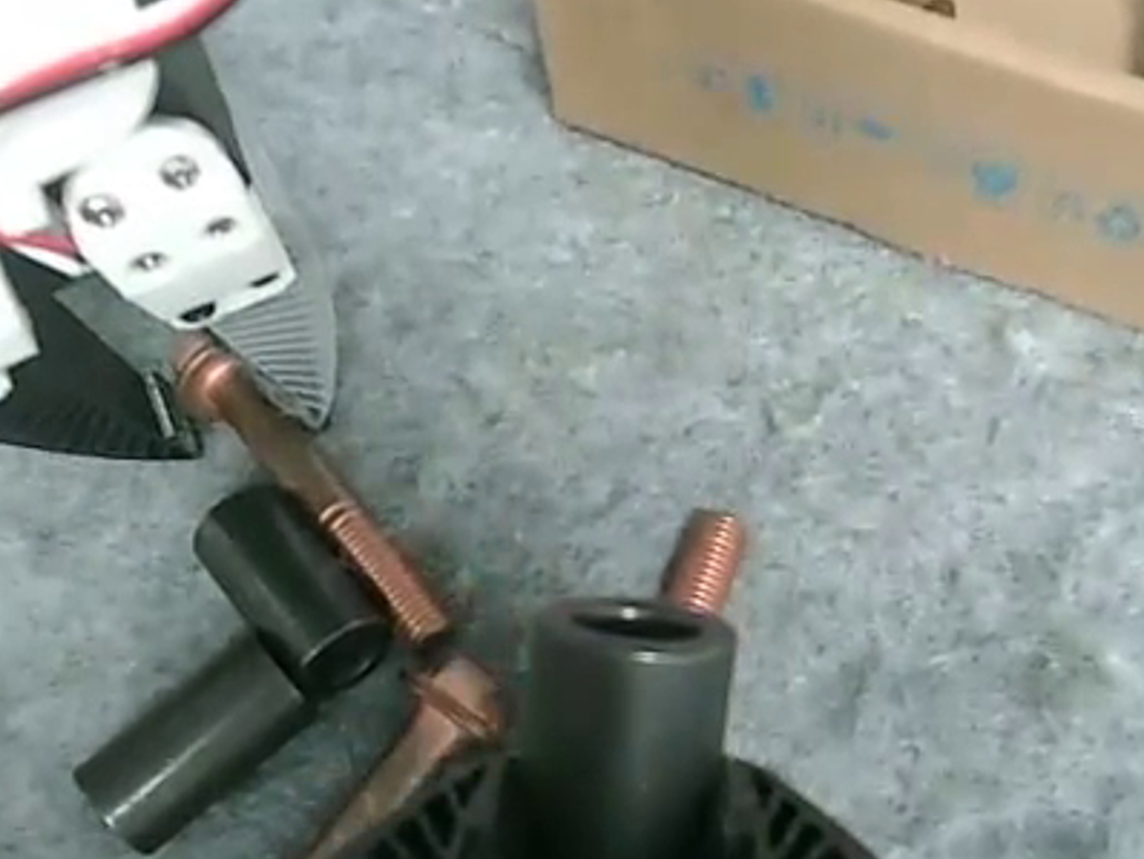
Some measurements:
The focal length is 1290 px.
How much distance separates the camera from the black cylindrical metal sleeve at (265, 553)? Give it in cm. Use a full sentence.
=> The camera sees the black cylindrical metal sleeve at (265, 553) at a depth of 21.0 cm.
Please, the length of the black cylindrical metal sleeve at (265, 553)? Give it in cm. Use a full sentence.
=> The object referred to as the black cylindrical metal sleeve at (265, 553) is roughly 3.8 cm long.
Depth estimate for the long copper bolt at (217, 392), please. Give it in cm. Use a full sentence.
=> The distance from the camera to the long copper bolt at (217, 392) is 22.8 cm.
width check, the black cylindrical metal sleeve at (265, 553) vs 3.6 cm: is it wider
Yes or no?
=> no
